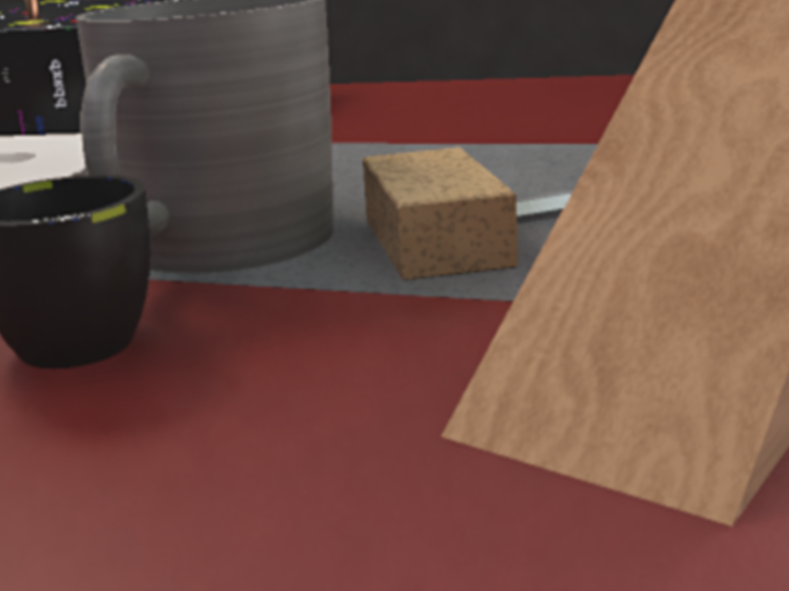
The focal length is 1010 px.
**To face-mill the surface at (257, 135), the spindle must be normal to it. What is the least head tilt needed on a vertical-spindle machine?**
88 deg

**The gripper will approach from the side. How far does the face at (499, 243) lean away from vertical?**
0 deg

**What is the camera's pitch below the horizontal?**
21 deg

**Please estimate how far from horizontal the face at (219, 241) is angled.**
87 deg

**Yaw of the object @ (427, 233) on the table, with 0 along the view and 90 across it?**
10 deg

